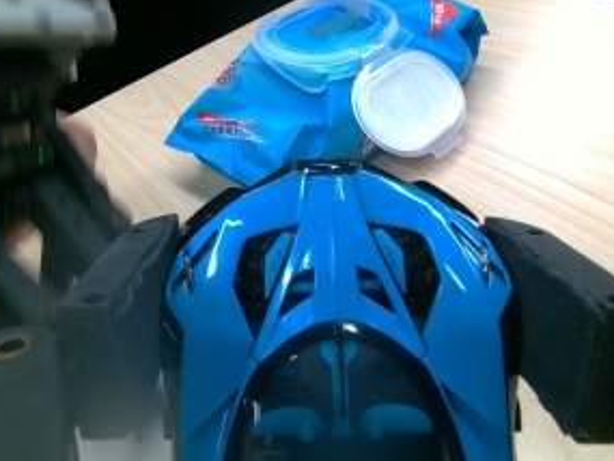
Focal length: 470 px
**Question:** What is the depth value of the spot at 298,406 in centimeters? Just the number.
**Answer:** 6.8

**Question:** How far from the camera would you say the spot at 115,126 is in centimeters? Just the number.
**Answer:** 44.3

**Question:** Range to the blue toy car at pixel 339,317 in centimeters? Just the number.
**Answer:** 7.0

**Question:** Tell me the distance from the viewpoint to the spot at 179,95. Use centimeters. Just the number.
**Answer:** 45.8

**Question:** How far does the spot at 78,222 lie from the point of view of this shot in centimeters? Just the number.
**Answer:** 15.7

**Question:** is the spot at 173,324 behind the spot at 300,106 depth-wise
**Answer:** nope

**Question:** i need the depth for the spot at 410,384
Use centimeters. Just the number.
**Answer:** 6.9

